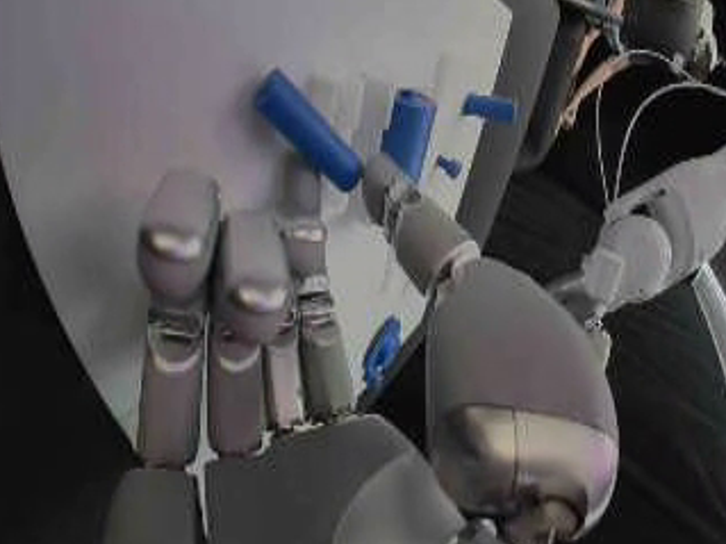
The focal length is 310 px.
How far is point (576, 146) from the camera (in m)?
2.582
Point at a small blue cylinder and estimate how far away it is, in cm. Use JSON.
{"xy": [276, 96], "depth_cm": 10.0}
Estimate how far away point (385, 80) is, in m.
0.157
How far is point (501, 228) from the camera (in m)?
1.861
